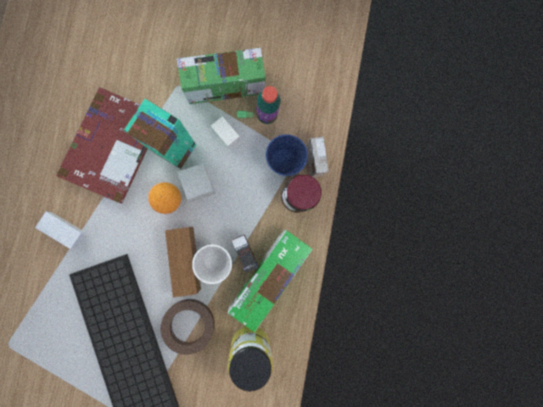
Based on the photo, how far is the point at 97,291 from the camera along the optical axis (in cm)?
78.1

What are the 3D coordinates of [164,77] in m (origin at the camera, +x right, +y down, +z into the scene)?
(-0.252, -0.296, 0.838)

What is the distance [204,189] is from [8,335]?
0.539m

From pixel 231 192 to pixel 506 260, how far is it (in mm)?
1584

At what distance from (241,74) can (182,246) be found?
0.383 meters

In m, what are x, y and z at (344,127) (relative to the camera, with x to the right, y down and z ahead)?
(0.176, -0.182, 0.855)

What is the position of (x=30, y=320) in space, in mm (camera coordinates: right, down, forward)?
(-532, 259, 786)

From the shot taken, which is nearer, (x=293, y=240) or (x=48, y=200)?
(x=293, y=240)

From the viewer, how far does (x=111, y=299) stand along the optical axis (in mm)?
785

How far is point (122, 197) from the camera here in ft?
2.625

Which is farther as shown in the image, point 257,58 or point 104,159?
point 104,159

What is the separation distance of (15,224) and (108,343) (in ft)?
1.113

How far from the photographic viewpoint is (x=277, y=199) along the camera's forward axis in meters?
0.835

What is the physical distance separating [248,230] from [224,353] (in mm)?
282

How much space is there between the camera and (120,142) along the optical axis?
2.642 ft

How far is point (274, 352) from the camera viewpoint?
0.813 m

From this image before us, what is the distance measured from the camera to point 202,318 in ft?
2.569

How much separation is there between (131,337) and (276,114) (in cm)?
58.5

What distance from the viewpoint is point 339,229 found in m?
1.718

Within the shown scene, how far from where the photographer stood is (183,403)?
2.609 feet
